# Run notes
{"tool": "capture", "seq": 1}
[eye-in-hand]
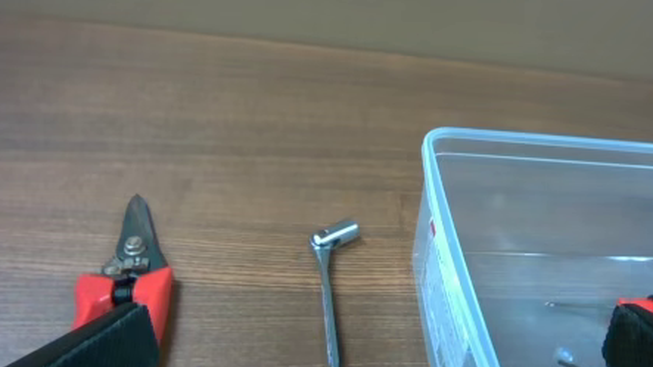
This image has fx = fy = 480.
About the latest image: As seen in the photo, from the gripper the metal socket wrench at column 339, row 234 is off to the left.
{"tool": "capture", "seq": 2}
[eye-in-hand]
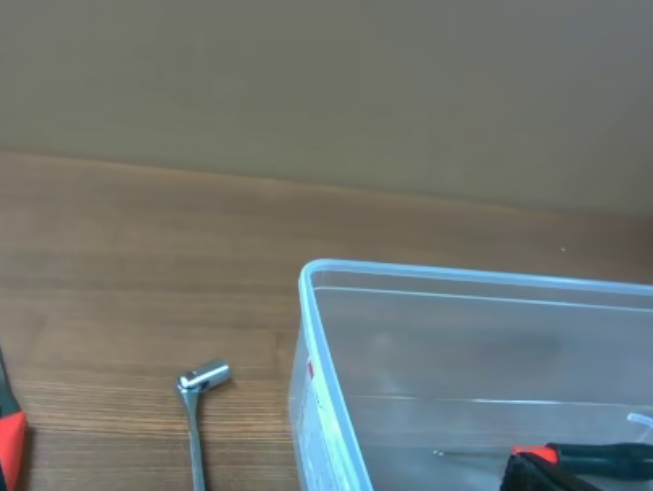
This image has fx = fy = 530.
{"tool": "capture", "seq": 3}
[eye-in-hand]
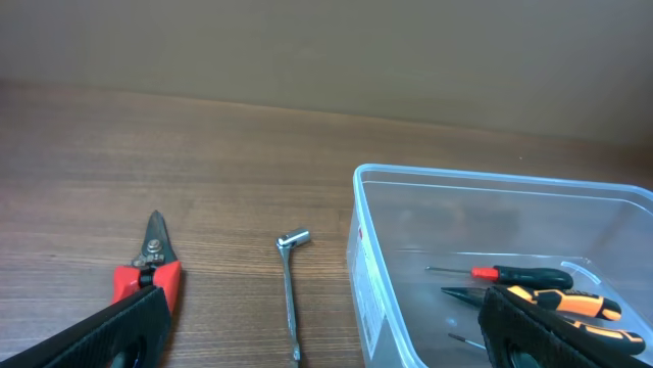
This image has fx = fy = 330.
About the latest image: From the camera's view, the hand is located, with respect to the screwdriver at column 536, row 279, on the left.
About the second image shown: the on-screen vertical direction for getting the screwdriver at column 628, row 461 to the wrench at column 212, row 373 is up
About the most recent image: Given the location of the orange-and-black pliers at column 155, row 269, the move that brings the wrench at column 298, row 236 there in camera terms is 4.5 inches to the left, 0.8 inches down and 2.1 inches back.
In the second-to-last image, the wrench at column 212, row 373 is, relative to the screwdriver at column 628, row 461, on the left.
